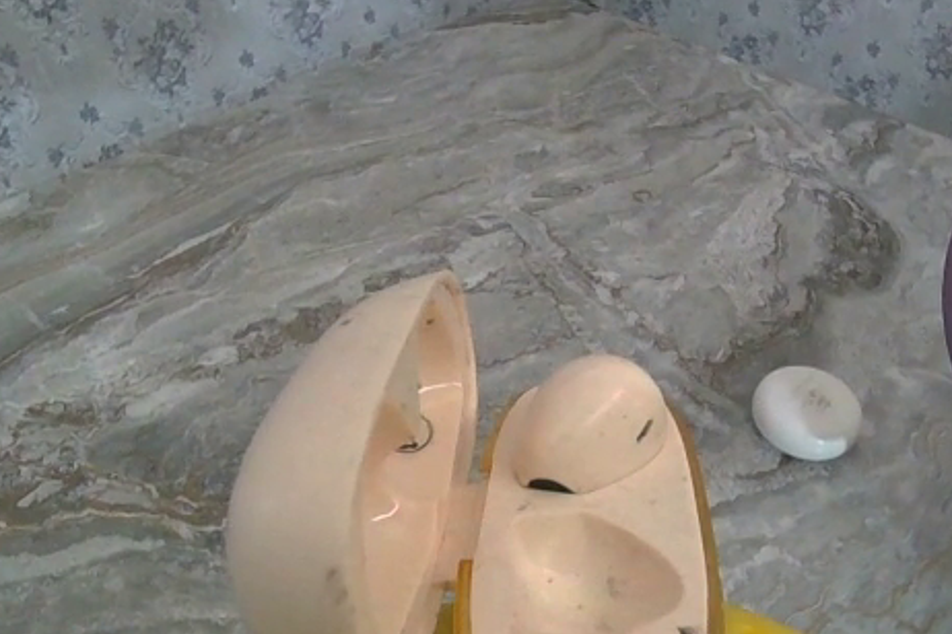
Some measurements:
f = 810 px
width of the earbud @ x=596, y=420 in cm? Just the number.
1.7

